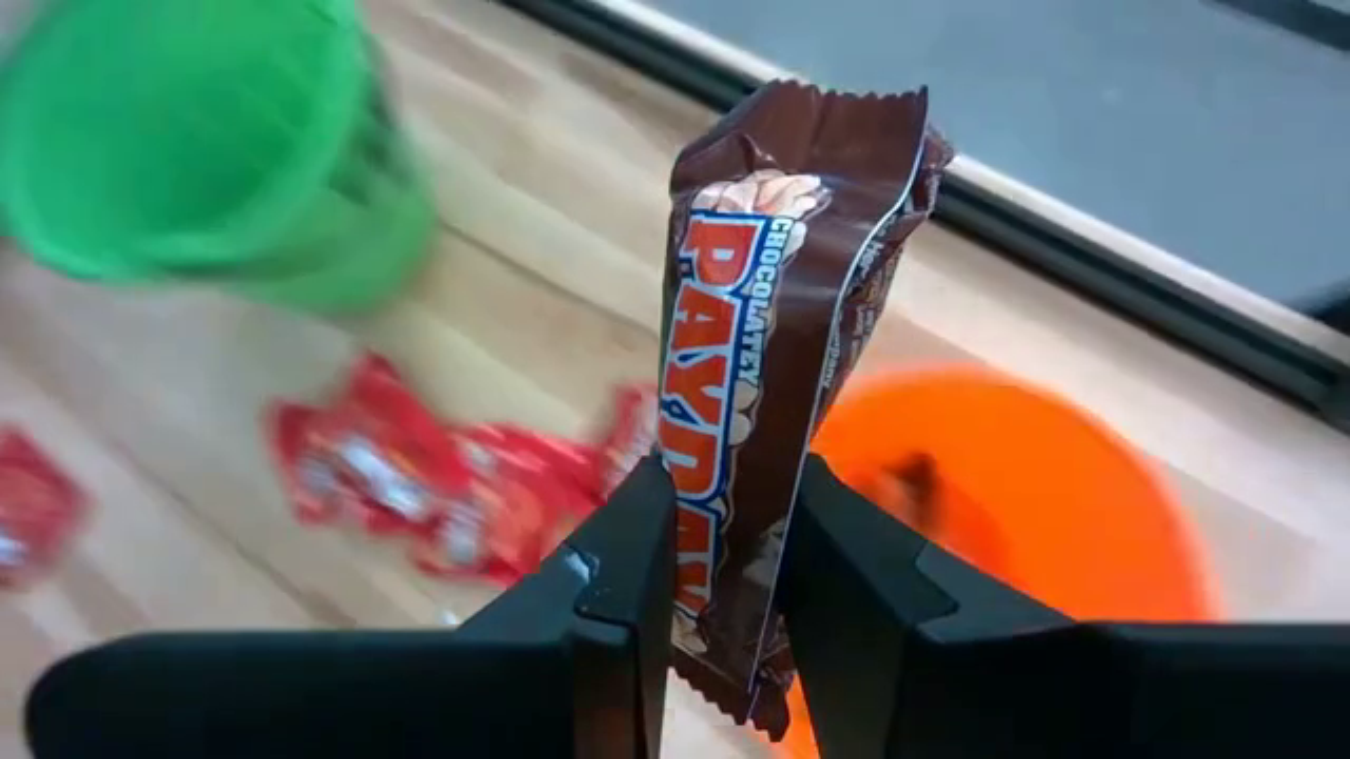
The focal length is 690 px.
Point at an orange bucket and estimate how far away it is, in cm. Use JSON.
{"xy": [1034, 494], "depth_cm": 26.0}
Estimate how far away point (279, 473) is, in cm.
37.5
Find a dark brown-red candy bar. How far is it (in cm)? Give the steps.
Location: (804, 186)
Edges: (674, 642), (831, 93)
Size in pixels = sqrt((831 - 674)^2 + (642 - 93)^2) = 571 px
True size: about 7.8 cm
Distance = focal length * true size / size in pixels = 690 * 7.8 / 571 = 9.4 cm
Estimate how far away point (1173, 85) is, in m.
1.17
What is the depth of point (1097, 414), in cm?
32.3
